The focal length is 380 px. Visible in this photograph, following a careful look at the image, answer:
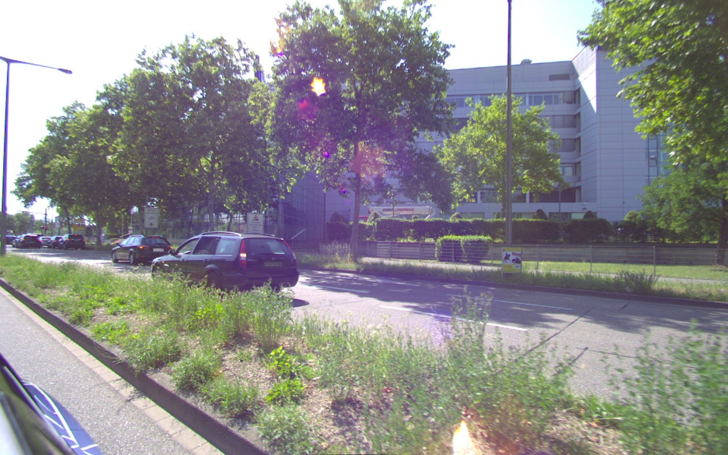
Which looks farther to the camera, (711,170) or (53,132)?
(53,132)

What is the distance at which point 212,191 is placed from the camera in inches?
1154

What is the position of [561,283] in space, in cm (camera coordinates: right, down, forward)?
(633, 173, 1178)

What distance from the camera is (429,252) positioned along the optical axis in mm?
28396

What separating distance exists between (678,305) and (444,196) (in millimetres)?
10010

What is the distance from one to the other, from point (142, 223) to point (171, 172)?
8.52m

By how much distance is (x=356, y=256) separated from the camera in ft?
63.1

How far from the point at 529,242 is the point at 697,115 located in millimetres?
18194

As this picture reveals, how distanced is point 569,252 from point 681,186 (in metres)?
7.69

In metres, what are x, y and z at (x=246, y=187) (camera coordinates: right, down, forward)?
(-7.42, -2.51, 25.03)

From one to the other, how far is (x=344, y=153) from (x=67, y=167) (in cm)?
2887

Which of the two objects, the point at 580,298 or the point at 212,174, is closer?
the point at 580,298

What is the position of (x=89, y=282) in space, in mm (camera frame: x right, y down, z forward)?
(-5625, 1141, 7920)

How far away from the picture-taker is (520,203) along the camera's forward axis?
65202mm

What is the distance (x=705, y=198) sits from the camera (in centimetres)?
2267

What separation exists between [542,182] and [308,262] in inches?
1383

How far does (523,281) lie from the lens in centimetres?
1221

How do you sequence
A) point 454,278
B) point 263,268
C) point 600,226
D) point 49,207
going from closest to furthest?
1. point 263,268
2. point 454,278
3. point 600,226
4. point 49,207

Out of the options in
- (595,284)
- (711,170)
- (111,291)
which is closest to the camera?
(111,291)

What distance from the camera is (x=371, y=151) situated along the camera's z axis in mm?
21848

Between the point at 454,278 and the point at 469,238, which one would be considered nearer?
the point at 454,278

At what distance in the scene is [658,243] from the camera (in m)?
28.0

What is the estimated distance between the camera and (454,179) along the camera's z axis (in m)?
17.0
